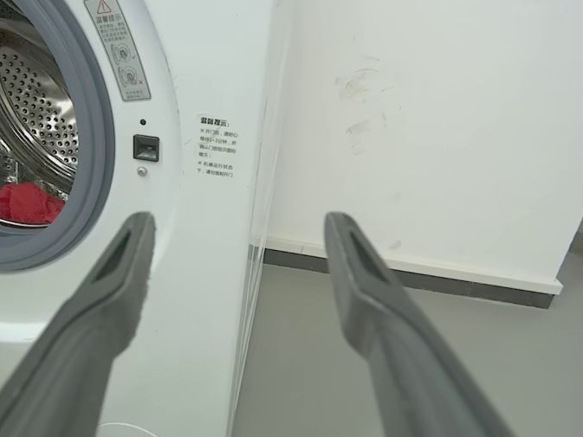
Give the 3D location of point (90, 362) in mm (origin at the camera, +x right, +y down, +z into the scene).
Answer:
(-34, 25, 70)

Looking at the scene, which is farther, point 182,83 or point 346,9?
point 346,9

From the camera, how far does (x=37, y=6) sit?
0.302 metres

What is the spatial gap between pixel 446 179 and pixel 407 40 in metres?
0.306

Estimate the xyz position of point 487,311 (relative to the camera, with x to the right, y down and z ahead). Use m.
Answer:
(0.442, 0.210, 1.056)

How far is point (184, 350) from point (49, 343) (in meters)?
0.388

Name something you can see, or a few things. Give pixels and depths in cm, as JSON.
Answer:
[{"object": "clothes", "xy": [24, 205], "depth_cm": 56.1}, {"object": "white wall", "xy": [461, 67], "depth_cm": 86.7}]

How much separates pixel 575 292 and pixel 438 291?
37.7cm

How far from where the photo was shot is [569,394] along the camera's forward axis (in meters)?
0.864

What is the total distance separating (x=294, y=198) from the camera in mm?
1000

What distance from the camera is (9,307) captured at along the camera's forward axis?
45.2 centimetres

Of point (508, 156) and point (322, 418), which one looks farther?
point (508, 156)

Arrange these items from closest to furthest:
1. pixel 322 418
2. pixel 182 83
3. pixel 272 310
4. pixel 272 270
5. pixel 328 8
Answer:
pixel 182 83
pixel 322 418
pixel 328 8
pixel 272 310
pixel 272 270

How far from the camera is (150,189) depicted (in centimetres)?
37.3

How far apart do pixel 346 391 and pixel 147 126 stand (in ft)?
2.021

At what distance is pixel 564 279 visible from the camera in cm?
123.4

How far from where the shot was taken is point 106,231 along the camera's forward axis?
1.303ft

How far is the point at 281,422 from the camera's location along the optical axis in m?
0.702
